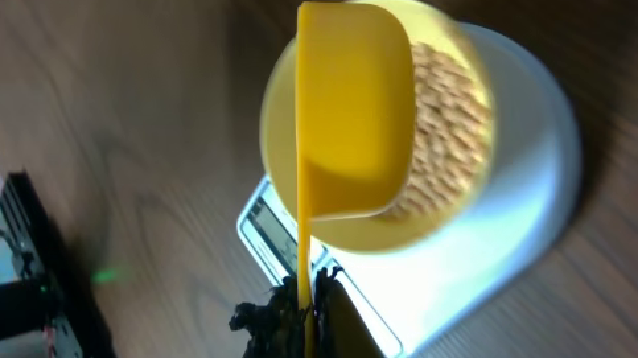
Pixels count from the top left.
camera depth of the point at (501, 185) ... 8 in
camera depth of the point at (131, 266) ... 17 in
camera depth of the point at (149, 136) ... 16 in
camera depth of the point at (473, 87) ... 8 in
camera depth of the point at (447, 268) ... 9 in
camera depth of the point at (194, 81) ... 15 in
